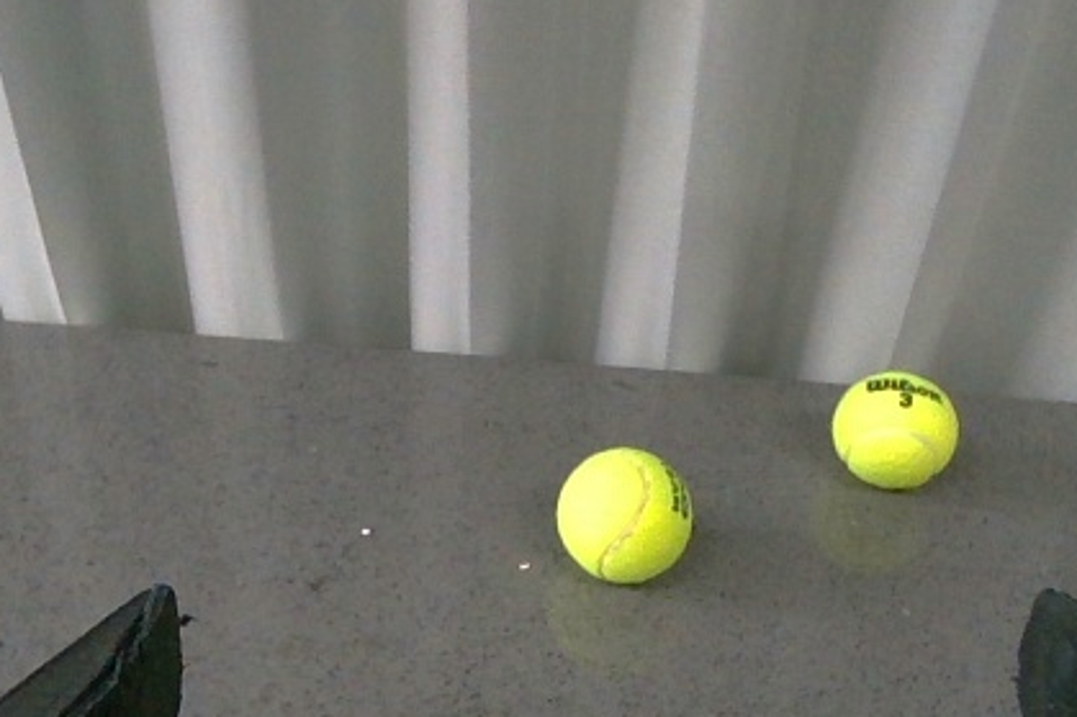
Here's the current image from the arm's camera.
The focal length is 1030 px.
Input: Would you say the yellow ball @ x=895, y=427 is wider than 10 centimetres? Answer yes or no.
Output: no
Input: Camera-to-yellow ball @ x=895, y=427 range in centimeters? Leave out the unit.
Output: 57.8
